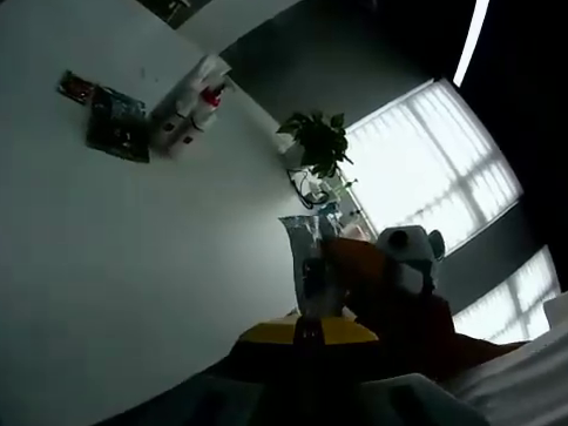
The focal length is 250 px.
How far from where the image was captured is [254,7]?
204.1 centimetres

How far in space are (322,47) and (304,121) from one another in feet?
7.40

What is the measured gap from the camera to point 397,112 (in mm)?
2411

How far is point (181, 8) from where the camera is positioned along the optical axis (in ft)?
6.22

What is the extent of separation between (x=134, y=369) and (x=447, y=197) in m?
2.74

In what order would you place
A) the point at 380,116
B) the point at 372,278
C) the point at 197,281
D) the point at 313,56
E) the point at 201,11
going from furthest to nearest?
1. the point at 313,56
2. the point at 380,116
3. the point at 201,11
4. the point at 197,281
5. the point at 372,278

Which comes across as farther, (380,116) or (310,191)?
(380,116)

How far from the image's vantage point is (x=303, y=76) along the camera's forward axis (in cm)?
273.2

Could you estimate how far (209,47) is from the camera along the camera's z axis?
233.8cm

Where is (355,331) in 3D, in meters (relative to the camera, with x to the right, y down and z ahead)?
(0.028, 0.048, 0.089)

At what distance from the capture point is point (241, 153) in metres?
0.76

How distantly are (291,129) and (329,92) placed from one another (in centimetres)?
174.3

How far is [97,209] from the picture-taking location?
0.23 meters

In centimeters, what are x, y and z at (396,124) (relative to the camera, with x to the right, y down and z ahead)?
(122.4, -96.9, 241.3)

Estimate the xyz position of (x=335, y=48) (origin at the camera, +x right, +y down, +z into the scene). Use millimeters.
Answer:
(612, -2092, 2613)

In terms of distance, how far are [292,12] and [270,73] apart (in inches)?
47.43

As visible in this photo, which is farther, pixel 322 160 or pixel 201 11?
pixel 201 11

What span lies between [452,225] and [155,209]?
2649mm

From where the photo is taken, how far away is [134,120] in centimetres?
35.7

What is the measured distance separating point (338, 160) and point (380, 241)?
1032 mm

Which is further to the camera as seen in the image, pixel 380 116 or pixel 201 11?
pixel 380 116

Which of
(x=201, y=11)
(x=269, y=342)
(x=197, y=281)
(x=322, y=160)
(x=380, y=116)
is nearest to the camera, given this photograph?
(x=269, y=342)

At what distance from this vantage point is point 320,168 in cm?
127.8
